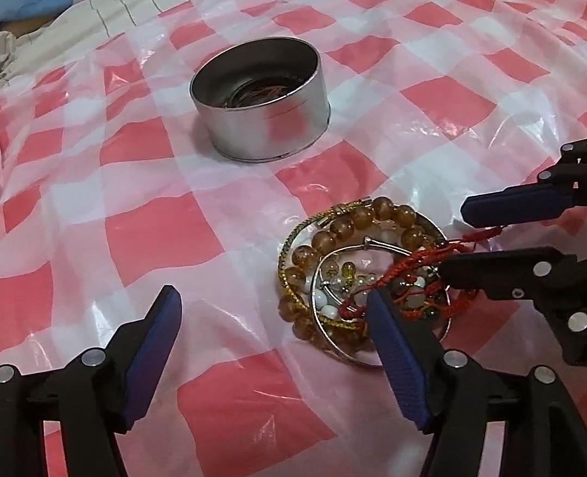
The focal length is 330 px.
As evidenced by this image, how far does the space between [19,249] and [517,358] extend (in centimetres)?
30.1

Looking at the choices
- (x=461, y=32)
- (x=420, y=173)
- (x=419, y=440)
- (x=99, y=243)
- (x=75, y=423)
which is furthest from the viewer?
(x=461, y=32)

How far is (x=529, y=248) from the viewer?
0.107 metres

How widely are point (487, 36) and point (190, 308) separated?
36.1 centimetres

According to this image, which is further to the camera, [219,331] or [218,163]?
[218,163]

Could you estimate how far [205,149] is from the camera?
0.785 ft

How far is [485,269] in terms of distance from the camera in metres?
0.117

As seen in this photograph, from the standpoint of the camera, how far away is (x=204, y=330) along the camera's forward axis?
0.477 feet

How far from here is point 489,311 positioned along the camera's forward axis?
5.45 inches

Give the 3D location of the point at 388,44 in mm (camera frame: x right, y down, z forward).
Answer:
(91, -176, 262)

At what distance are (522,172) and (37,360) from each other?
1.004ft

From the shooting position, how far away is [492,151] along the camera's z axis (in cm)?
18.7

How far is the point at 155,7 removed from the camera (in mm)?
484

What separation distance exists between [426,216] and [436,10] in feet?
0.907

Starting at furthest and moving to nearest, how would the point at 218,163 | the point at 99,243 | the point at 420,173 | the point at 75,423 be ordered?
the point at 218,163 → the point at 420,173 → the point at 99,243 → the point at 75,423

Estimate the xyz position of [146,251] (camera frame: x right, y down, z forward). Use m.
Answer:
(-0.075, 0.008, 0.159)

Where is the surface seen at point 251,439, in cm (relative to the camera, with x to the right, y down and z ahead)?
(-1.5, 8.0, 11.5)

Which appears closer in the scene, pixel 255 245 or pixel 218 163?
pixel 255 245

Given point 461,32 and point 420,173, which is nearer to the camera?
point 420,173

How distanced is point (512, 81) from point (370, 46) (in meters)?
0.138

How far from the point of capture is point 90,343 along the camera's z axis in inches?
5.47

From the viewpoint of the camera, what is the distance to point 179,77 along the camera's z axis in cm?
31.7

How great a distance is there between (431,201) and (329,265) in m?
0.070
